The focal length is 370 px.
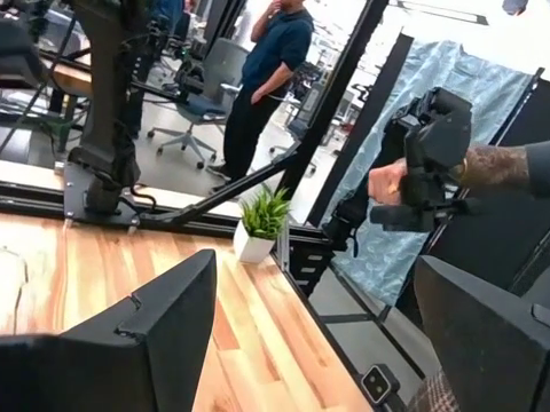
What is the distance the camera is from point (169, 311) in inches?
2.70

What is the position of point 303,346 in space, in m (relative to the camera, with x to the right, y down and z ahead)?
(0.050, 0.246, 0.645)

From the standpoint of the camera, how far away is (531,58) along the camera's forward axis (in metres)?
3.180

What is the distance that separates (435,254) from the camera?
2.495 meters

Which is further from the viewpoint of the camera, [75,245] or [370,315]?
[370,315]

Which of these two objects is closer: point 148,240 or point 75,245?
point 75,245

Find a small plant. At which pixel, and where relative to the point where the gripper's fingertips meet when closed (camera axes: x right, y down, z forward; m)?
(262, 218), offset (-0.040, 0.005, 0.654)

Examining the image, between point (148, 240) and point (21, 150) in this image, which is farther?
point (21, 150)

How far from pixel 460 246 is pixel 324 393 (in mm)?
2142

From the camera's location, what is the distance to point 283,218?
2.550 ft

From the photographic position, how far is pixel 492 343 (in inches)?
2.83

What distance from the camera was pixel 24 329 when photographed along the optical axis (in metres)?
0.468

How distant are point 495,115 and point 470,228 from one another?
2.373 ft

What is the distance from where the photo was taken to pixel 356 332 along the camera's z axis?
2.322 meters

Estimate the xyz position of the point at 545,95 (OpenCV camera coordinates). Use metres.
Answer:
(1.517, -0.620, 1.974)

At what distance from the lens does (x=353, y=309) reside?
100.18 inches

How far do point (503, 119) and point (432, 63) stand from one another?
63.8 cm

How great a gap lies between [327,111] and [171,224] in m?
0.408
